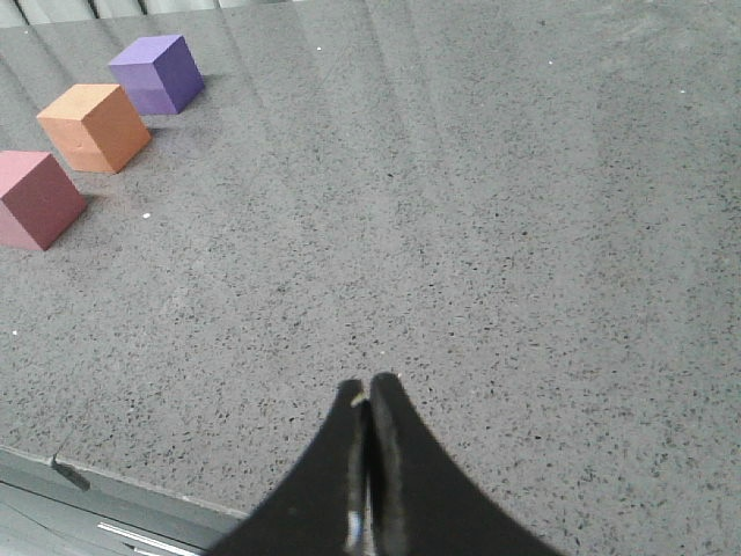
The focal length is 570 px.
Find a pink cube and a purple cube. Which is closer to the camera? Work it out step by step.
Pink cube: at (39, 199), depth ≈ 47.6 cm
Purple cube: at (158, 74), depth ≈ 58.3 cm
Compare the depths: 47.6 < 58.3
Answer: pink cube
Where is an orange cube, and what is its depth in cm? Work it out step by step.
Pixel: (94, 124)
Opposite edges: (68, 89), (123, 165)
Size in the image = √((123 - 68)² + (165 - 89)²) = 94 px
Real size ≈ 8.8 cm
Depth = focal length · real size / size in the image = 570 · 8.8 / 94 = 53.4 cm
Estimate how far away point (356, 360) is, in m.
0.338
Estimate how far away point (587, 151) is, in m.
0.424
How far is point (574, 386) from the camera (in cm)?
29.7
